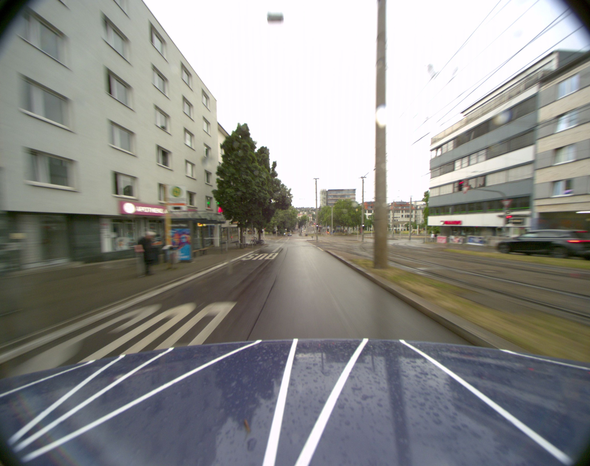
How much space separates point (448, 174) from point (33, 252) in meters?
40.7

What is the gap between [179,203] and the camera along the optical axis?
8333 mm

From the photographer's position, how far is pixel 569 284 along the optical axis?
6.06 metres

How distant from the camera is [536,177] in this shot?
19181 mm

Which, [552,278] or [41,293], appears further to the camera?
[552,278]

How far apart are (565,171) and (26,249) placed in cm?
3463

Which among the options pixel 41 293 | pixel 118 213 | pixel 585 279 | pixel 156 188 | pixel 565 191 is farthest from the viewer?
pixel 565 191

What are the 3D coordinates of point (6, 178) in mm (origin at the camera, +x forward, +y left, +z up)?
(7208, 10093, 1955)

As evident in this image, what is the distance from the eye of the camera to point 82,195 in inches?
380

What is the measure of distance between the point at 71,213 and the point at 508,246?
79.7 ft

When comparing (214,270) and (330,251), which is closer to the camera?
(214,270)

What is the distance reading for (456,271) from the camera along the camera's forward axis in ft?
27.2

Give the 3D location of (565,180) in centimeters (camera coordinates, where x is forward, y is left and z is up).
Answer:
(1715, -2227, 457)

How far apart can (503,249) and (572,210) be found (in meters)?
9.54

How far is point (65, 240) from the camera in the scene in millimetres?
9543

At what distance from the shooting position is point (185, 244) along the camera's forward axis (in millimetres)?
11339

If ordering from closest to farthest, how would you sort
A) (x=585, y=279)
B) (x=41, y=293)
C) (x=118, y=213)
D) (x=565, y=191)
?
(x=41, y=293), (x=585, y=279), (x=118, y=213), (x=565, y=191)

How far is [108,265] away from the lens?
421 inches

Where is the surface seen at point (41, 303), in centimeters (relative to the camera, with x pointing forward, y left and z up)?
(480, 589, -158)

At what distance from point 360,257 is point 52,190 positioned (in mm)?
15158

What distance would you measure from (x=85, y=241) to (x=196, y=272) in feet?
21.7

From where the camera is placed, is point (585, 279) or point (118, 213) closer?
point (585, 279)

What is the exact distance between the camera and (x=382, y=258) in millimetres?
7427
